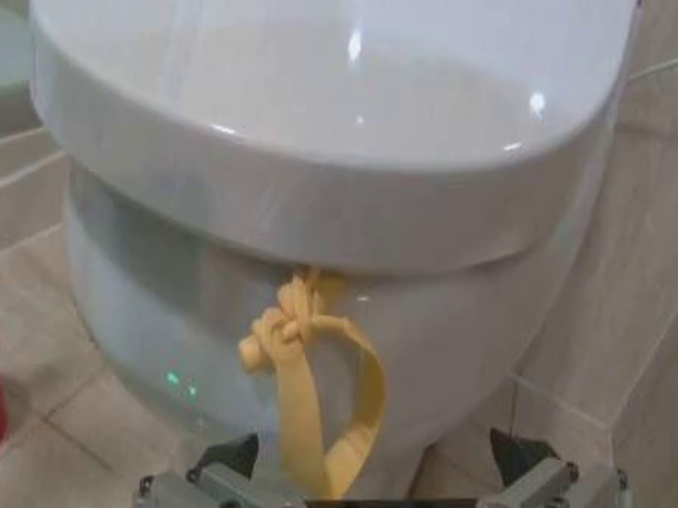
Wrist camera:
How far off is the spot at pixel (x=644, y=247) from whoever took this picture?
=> 711 mm.
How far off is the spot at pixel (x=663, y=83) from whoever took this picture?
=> 676 mm.
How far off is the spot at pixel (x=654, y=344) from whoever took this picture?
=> 730 mm.
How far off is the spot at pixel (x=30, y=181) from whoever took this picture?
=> 833 mm.
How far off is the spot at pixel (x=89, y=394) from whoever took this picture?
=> 574 mm.
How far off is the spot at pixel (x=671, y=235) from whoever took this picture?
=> 695 mm.
